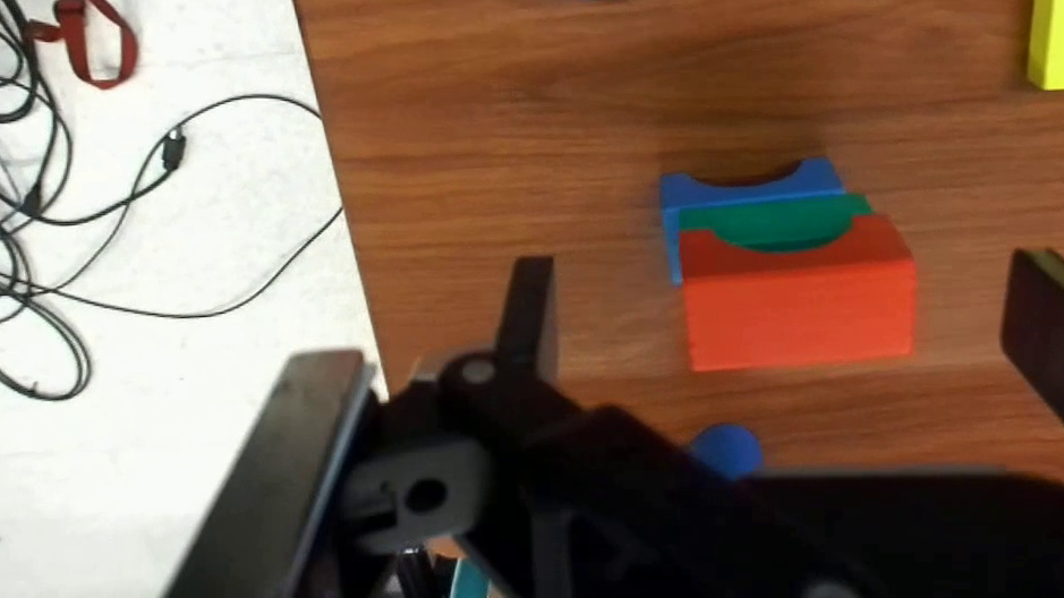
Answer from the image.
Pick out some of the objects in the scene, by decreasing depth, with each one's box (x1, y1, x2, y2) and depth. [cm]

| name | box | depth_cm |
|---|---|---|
| blue arch block | [659, 157, 845, 285] | 28.9 |
| green block | [680, 195, 873, 253] | 25.9 |
| red arch block | [680, 215, 917, 370] | 22.7 |

